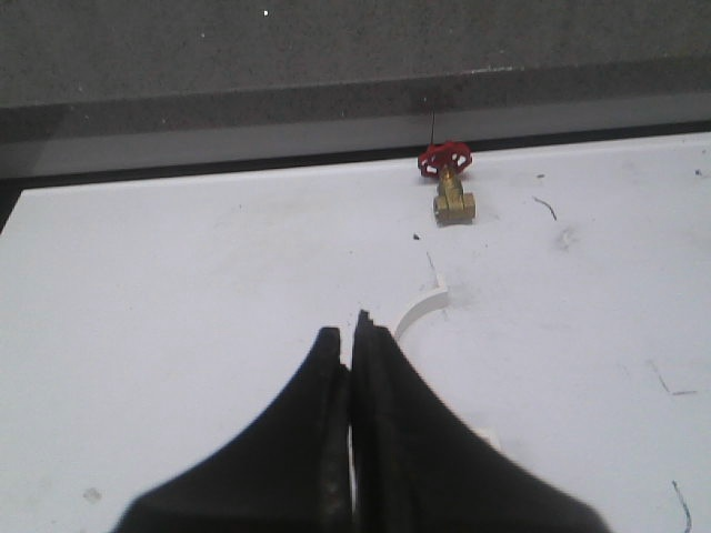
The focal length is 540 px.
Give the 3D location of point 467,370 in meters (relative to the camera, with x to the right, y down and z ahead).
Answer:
(0.080, 0.093, 0.396)

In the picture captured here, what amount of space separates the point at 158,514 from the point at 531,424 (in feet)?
1.16

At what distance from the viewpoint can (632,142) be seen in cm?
55.6

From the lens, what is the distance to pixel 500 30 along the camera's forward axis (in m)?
0.48

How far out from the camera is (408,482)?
2.50 inches

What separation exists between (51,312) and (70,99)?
19.6 centimetres

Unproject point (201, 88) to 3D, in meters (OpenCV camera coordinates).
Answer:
(-0.143, -0.142, 0.505)

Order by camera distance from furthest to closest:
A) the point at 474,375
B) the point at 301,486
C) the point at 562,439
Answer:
the point at 474,375
the point at 562,439
the point at 301,486

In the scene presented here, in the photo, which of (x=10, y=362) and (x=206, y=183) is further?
(x=206, y=183)

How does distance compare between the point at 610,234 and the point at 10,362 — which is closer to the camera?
the point at 10,362

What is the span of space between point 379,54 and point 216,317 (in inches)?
10.65

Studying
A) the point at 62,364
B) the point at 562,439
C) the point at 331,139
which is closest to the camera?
the point at 562,439

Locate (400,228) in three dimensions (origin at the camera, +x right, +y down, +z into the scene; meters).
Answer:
(0.040, -0.012, 0.496)

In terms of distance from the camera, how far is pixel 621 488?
33.6 cm

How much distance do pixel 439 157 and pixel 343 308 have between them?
0.17 meters

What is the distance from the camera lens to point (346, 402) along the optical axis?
0.337 feet

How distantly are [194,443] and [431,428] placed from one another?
335 millimetres

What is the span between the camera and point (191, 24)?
1.534ft

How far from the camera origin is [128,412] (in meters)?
0.39

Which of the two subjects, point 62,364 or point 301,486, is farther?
point 62,364

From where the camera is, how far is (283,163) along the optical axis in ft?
1.87

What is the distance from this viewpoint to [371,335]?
114mm

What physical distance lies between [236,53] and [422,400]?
1.502 feet
